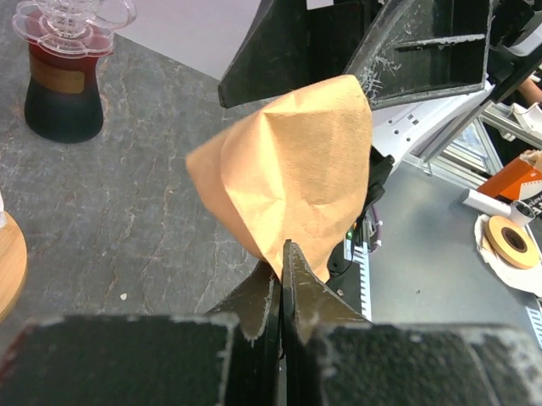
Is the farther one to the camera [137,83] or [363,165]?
[137,83]

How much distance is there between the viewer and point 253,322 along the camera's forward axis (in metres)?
0.072

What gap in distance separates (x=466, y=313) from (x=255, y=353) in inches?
24.80

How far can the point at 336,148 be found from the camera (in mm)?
130

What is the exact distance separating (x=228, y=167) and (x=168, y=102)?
1.762ft

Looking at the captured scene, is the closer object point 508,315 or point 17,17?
point 17,17

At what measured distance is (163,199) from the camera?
1.592 ft

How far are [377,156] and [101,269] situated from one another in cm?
34.9

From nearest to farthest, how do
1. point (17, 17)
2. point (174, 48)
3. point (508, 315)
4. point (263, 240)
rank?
point (263, 240), point (17, 17), point (508, 315), point (174, 48)

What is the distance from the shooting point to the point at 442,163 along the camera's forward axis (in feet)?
2.782

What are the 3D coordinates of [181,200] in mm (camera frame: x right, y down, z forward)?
(-119, -3, 496)

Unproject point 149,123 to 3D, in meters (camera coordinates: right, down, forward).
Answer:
(-0.183, -0.120, 0.561)

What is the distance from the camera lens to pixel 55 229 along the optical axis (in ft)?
1.330

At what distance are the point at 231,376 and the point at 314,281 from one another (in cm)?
6.5

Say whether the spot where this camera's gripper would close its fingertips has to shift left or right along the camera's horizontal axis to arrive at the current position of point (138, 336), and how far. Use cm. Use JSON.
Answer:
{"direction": "left", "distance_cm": 1.7}

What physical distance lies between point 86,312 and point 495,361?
40.2 cm

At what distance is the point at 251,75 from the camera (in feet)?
0.700

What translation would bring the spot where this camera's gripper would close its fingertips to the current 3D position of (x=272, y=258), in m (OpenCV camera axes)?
(-0.005, -0.002, -0.035)

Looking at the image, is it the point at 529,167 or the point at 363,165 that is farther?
the point at 529,167

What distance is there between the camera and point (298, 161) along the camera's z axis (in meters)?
0.126

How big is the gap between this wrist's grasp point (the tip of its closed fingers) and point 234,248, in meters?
0.339

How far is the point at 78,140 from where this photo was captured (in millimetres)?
485

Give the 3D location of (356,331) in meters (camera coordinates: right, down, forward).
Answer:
(0.008, 0.012, 0.033)

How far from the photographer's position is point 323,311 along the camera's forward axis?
0.078m

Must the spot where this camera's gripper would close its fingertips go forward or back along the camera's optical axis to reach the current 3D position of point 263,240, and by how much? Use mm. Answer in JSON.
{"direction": "back", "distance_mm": 41}

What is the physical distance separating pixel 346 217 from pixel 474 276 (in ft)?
2.015

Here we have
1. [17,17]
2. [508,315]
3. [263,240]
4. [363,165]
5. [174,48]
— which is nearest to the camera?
[263,240]
